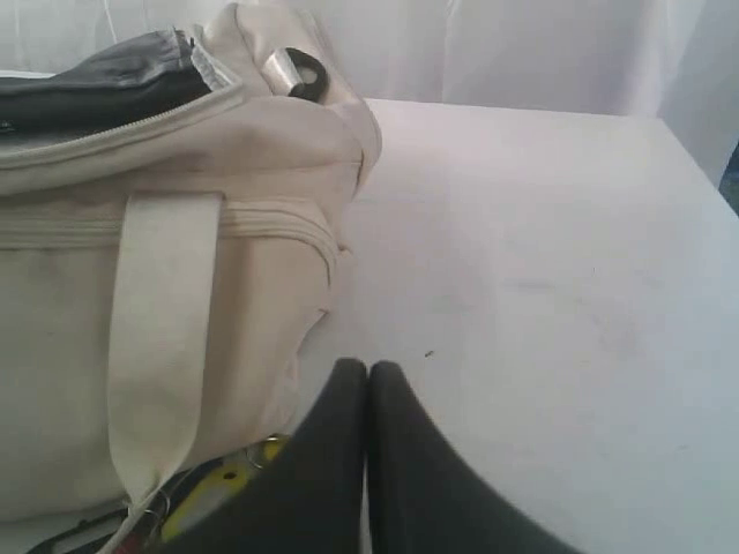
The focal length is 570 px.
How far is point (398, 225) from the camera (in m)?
0.474
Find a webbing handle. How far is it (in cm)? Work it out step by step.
Pixel: (156, 346)
Opposite edges: (141, 515), (172, 195)
Apparent size = sqrt((172 - 141)**2 + (515 - 195)**2) = 321 px
Physical size ~ 13.1 cm
Distance = focal length * physical size / apparent size = 570 * 13.1 / 321 = 23.3 cm
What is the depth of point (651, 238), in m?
0.469
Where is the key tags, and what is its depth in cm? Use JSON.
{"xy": [214, 489], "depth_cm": 26.0}
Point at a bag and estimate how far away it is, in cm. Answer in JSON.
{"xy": [173, 231], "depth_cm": 23.5}
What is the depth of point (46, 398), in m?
0.231
